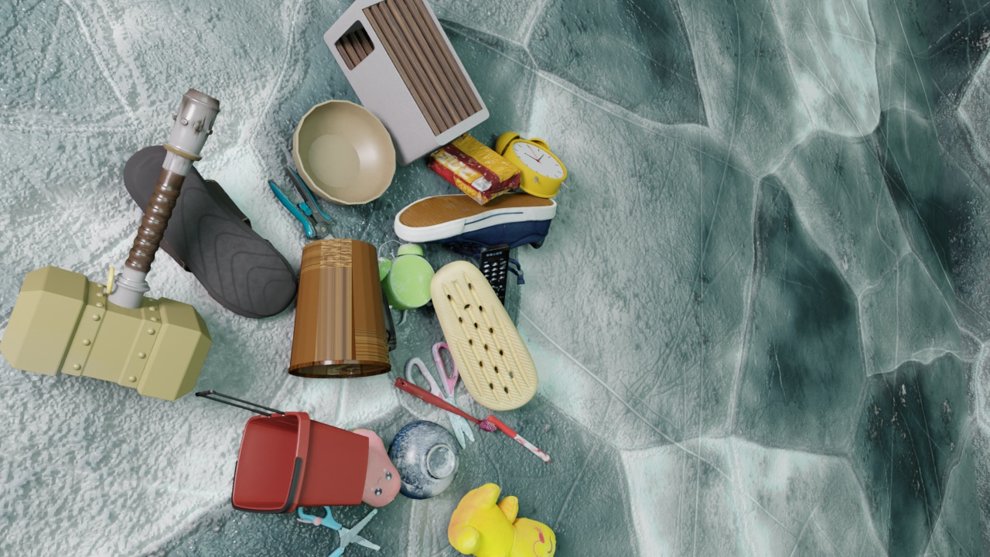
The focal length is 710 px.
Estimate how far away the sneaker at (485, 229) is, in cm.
112.9
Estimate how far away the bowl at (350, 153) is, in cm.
102.0
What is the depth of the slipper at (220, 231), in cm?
89.1
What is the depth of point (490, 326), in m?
1.058
